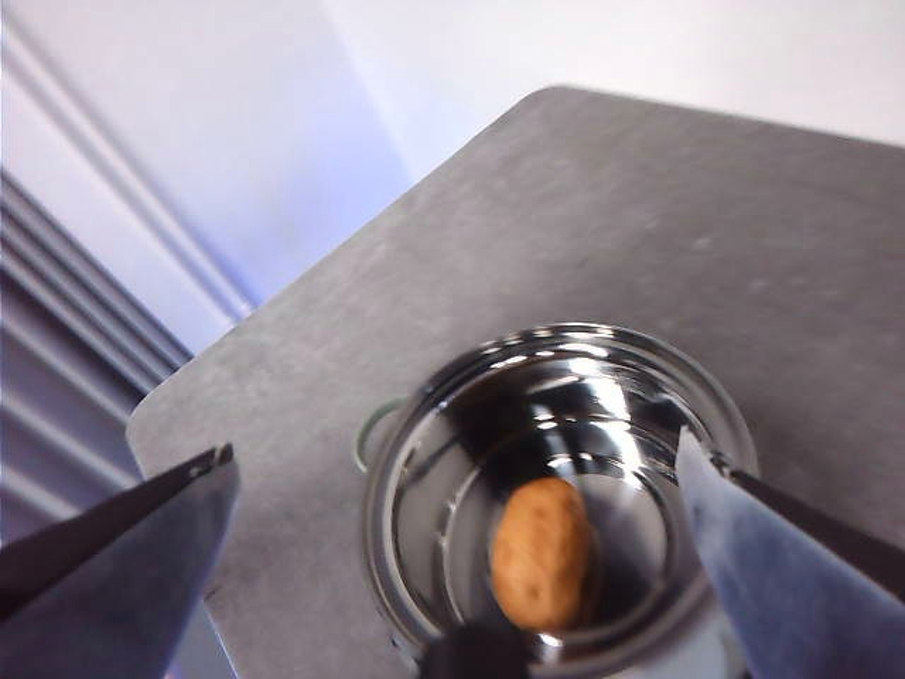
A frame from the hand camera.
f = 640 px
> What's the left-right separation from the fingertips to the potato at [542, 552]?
Looks like 4.8 cm to the right.
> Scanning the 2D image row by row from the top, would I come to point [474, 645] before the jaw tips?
No.
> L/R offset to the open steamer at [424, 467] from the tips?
For the open steamer at [424, 467]: 2.7 cm to the left.
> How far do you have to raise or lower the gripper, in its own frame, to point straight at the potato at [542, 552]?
For the arm to point straight at the potato at [542, 552], its up/down shift in the gripper's own frame is 18.6 cm down.
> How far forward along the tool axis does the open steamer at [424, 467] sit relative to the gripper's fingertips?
Looks like 27.5 cm.
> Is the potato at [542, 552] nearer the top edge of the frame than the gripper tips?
No.
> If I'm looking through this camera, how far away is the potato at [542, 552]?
Around 38.3 cm.
